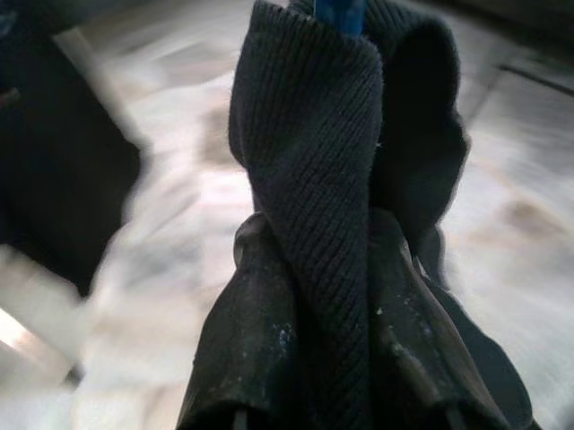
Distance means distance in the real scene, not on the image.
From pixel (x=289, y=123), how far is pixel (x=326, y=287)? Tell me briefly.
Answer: Straight-line distance, pixel (x=289, y=123) to pixel (x=326, y=287): 2.9 centimetres.
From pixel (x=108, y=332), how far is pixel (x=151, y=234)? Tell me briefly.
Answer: Straight-line distance, pixel (x=108, y=332) to pixel (x=151, y=234): 25.0 centimetres.
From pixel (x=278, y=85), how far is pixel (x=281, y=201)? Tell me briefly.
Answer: Straight-line distance, pixel (x=278, y=85) to pixel (x=281, y=201): 2.0 centimetres.
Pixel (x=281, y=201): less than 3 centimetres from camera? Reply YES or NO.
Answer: NO.
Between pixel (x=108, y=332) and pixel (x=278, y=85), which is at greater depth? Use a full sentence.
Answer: Of pixel (x=108, y=332) and pixel (x=278, y=85), the more remote from the camera is pixel (x=108, y=332).
